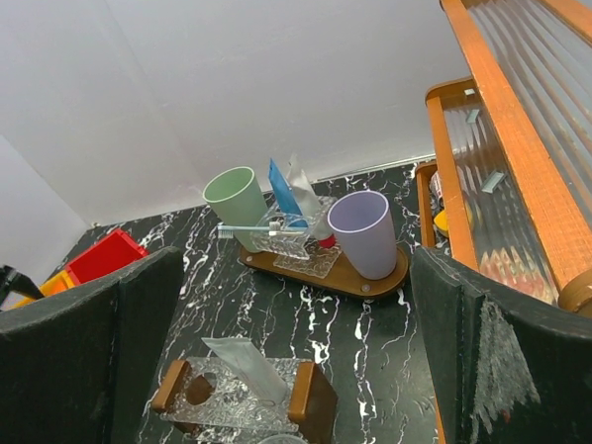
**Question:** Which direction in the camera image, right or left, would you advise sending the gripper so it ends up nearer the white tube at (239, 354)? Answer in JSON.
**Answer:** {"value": "left"}

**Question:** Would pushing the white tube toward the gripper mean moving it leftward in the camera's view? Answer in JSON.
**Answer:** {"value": "no"}

